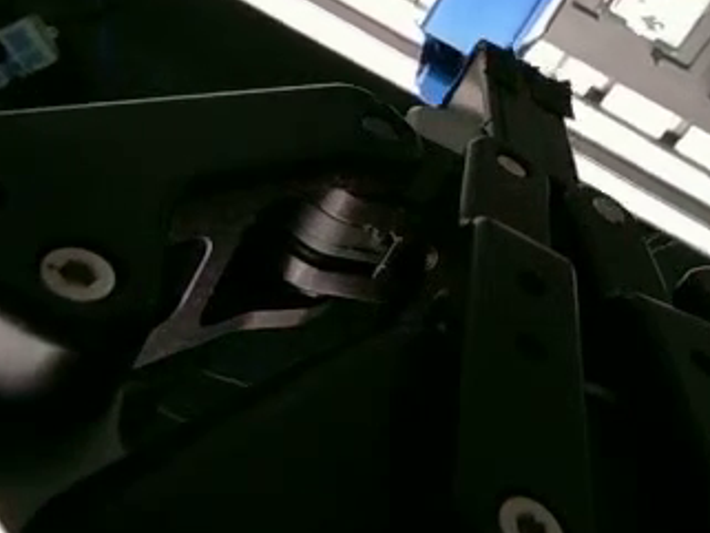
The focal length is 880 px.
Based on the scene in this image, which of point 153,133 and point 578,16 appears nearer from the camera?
point 153,133

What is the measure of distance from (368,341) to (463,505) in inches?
1.02

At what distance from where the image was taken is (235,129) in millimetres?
101

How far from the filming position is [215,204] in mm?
96

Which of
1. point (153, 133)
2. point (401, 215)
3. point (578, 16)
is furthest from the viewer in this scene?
point (578, 16)

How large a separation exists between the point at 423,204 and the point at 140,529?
2.51 inches

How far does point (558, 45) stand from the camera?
0.34 meters

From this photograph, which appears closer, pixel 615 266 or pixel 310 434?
pixel 310 434

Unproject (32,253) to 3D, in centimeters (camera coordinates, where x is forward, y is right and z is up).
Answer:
(7.5, -2.6, 0.1)

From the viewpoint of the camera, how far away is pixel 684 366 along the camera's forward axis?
0.298ft

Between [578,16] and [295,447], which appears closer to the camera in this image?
[295,447]

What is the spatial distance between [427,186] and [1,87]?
53.24 inches

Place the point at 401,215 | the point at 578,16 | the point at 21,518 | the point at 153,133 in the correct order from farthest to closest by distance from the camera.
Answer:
the point at 578,16
the point at 401,215
the point at 153,133
the point at 21,518

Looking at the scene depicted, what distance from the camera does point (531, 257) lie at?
9.8cm

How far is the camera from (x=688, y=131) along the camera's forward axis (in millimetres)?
364

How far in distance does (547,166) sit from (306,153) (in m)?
0.05

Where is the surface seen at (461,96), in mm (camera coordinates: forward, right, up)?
(154, 19, 30)

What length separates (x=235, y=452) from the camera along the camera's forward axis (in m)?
0.07

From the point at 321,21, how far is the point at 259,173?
10.84 inches

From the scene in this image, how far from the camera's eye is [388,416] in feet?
0.27

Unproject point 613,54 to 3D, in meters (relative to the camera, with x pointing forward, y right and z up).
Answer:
(0.340, 0.105, 0.086)

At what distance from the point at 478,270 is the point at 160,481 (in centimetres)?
4.0

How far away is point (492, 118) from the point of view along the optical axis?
13.9cm
